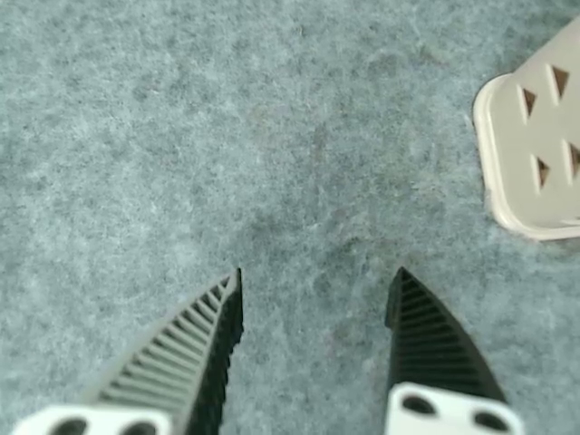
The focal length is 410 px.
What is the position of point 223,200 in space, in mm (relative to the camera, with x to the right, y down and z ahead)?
(-26, -8, 160)

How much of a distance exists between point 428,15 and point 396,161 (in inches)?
2.42

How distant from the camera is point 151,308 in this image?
15.7 centimetres

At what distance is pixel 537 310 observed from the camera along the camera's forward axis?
0.513ft

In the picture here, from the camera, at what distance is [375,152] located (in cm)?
16.2

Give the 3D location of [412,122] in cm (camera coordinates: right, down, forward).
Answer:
(4.9, -3.9, 16.3)

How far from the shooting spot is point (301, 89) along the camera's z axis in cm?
16.4

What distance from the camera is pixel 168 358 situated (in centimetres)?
9.3

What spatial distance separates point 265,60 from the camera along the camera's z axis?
165mm

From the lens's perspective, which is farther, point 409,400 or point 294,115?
point 294,115

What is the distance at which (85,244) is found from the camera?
0.159 m

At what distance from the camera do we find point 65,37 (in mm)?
168

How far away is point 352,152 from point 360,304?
59mm

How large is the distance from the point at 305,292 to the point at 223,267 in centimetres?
3.3

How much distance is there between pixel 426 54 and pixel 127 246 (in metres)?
0.141

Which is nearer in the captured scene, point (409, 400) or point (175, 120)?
point (409, 400)
